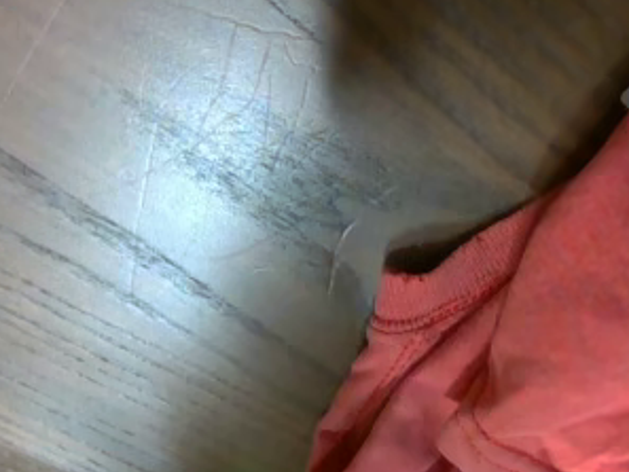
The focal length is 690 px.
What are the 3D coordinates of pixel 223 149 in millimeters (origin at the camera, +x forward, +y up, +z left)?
(173, 21, 21)

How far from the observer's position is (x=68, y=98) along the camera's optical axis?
0.563 feet

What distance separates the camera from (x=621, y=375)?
0.16 m

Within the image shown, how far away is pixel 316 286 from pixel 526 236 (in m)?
0.06

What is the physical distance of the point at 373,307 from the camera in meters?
0.19

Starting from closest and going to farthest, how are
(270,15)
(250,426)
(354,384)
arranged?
(270,15) → (354,384) → (250,426)

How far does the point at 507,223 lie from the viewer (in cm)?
17.0

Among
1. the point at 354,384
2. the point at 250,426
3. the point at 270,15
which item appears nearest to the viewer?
the point at 270,15

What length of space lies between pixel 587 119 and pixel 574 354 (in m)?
0.06

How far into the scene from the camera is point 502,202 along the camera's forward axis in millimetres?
171

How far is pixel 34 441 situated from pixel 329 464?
98mm

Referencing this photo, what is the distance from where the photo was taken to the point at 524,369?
162mm

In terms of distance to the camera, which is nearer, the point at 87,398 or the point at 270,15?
the point at 270,15

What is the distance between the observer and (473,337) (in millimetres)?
172

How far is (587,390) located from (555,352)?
13 millimetres

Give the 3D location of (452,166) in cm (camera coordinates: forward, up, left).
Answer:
(16.8, 1.7, -3.4)

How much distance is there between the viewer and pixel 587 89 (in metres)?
0.16

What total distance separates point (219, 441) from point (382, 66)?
12.7 centimetres

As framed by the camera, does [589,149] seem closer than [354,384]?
Yes

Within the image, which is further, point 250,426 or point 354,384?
point 250,426

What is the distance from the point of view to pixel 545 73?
156mm

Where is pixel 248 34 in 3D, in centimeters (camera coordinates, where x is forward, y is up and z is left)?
(16.0, 4.5, 1.4)

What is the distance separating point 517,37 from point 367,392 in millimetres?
101
